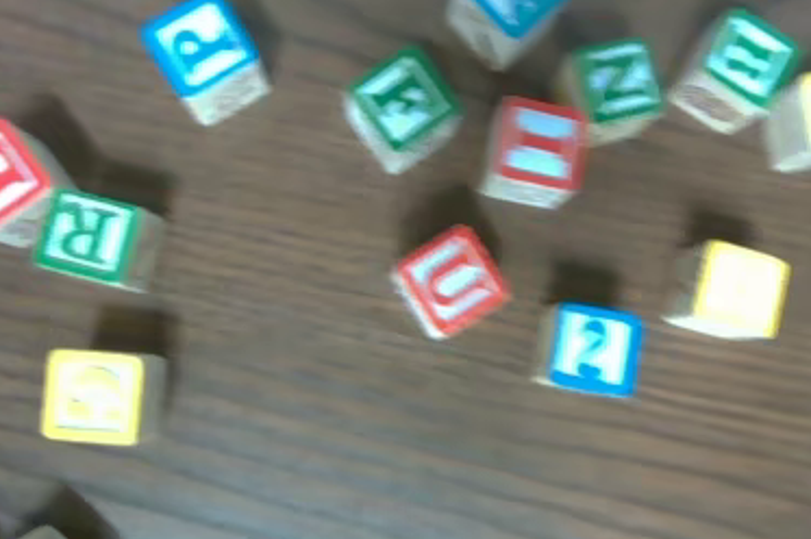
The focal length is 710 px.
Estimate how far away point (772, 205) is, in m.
0.295
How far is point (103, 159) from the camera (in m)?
0.268
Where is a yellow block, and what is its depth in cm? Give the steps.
Location: (92, 405)
Endpoints: (43, 393), (143, 401)
Apparent size = √((143 − 43)² + (401 − 393)²) = 100 px
True size ≈ 3.3 cm
Distance = focal length × true size / apparent size = 710 × 3.3 / 100 = 23.4 cm
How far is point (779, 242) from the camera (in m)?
0.295
